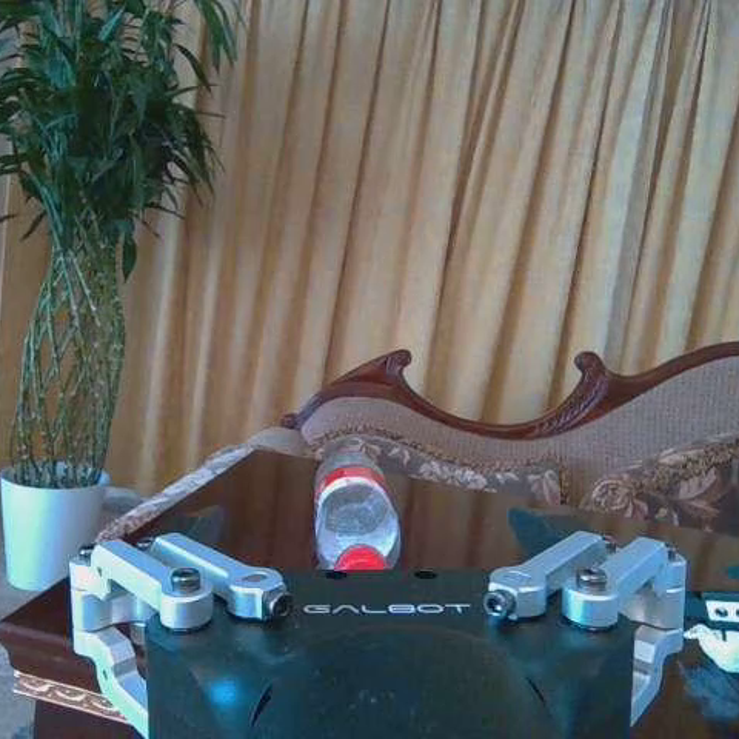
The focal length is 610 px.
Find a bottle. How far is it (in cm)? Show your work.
Pixel: (353, 505)
Endpoints: (314, 506), (396, 506)
Span in pixels = 396 - 314 = 82 px
Physical span ≈ 6.0 cm
Distance = focal length * physical span / span in pixels = 610 * 6.0 / 82 = 44.6 cm
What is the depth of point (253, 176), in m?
2.43
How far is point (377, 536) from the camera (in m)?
0.43
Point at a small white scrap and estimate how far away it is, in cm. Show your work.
Pixel: (733, 652)
Endpoints: (720, 668), (730, 632)
Span in pixels = sqrt((730 - 720)^2 + (668 - 632)^2) = 37 px
Physical span ≈ 2.3 cm
Distance = focal length * physical span / span in pixels = 610 * 2.3 / 37 = 37.9 cm
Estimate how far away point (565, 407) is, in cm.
182.2
